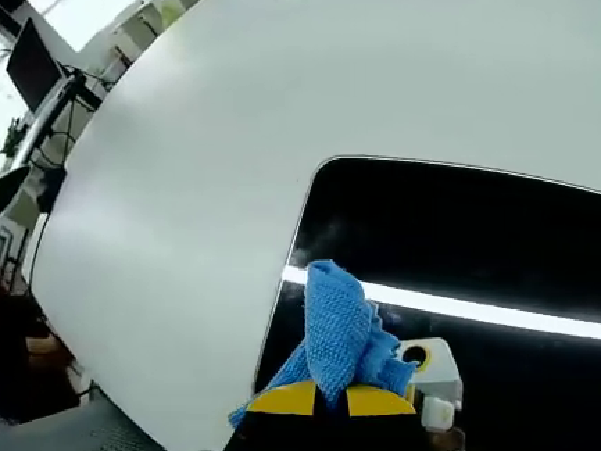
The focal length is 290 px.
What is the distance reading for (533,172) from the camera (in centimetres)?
13.1

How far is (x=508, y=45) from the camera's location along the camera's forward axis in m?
0.184

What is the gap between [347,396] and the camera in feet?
0.280

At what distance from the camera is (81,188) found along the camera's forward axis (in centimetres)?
35.8

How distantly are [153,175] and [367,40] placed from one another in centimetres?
24.9

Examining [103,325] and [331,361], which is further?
[103,325]

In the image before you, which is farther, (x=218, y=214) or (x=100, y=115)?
(x=100, y=115)

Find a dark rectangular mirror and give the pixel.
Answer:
[507, 262]

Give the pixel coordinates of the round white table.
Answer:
(271, 124)

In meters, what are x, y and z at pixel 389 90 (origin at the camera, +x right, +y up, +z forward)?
(0.066, 0.104, 0.199)

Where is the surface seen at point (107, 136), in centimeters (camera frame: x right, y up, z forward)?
(-32.4, 15.7, 39.8)

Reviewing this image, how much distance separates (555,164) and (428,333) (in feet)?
0.444

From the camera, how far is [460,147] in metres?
0.157

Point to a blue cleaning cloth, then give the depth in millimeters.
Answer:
[336,325], 103 millimeters

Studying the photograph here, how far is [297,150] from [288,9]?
32.2 centimetres

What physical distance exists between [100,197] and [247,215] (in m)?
0.247

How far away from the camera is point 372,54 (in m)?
0.228

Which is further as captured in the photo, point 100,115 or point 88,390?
point 100,115

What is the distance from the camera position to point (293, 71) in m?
0.254

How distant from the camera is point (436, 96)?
0.594 ft
